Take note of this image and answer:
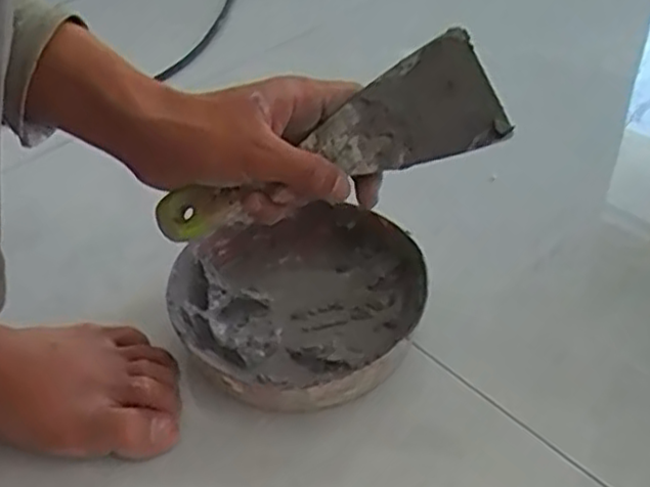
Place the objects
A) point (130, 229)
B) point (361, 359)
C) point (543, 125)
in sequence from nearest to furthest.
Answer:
point (361, 359)
point (130, 229)
point (543, 125)

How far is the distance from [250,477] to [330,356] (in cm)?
9.6

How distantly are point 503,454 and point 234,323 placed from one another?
194 mm

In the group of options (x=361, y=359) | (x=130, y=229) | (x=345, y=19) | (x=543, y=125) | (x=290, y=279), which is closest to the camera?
(x=361, y=359)

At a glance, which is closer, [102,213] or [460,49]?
[460,49]

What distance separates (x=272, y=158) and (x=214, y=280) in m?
0.17

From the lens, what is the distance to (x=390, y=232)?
53.2 cm

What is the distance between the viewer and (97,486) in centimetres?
42.5

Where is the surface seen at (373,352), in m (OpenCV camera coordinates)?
(0.031, 0.071, 0.484)

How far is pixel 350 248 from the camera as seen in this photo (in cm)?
55.4

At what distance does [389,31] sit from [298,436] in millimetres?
1036

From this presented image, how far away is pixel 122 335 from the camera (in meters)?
0.50

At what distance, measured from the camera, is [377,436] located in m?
0.44

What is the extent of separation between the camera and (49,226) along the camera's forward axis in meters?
0.63

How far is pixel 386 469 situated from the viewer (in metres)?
0.42

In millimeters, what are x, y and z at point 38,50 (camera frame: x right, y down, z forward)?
(-151, -101, 383)

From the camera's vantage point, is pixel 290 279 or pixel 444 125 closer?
pixel 444 125

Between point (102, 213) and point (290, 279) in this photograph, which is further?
point (102, 213)

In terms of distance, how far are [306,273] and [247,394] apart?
125 mm

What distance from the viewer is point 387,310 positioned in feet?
1.71

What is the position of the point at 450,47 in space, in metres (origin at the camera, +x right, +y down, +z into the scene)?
(0.072, -0.112, 0.425)

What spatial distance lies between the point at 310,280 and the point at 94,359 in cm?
16.4

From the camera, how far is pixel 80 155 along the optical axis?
0.65m
